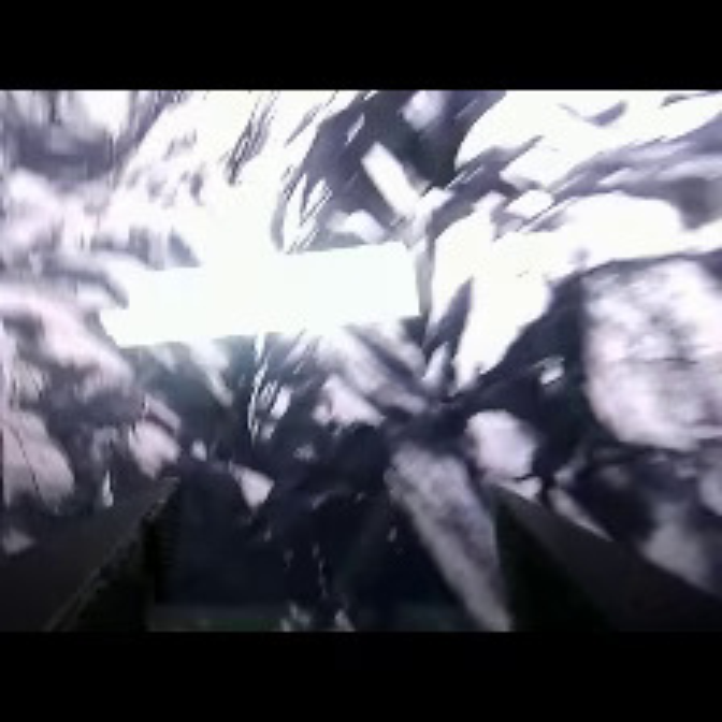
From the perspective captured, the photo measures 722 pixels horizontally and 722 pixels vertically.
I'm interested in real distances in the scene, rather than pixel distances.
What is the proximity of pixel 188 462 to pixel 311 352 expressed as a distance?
0.314 ft

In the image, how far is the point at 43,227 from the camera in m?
0.374

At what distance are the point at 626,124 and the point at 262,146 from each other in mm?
147

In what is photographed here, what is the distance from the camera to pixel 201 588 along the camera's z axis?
0.418 m

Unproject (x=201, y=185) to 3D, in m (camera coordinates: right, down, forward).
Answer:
(-0.053, -0.099, 0.339)

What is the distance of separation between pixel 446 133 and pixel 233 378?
150 mm

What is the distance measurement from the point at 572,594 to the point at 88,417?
0.326 m

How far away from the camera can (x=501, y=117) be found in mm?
289

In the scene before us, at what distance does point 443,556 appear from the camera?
0.361 m

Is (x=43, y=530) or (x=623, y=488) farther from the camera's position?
(x=43, y=530)

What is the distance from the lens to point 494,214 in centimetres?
30.0

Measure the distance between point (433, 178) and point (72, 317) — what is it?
198 mm

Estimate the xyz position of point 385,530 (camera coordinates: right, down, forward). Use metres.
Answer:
(0.034, 0.064, 0.366)

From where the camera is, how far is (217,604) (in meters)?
0.419

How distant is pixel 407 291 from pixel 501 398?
0.062 meters

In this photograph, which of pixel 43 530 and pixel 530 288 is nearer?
pixel 530 288

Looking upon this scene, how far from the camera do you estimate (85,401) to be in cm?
40.0

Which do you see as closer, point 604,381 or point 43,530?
point 604,381

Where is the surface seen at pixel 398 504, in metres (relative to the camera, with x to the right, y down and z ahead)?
(0.040, 0.050, 0.359)

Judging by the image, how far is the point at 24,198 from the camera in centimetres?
37.2

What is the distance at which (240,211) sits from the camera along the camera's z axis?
33.7 cm
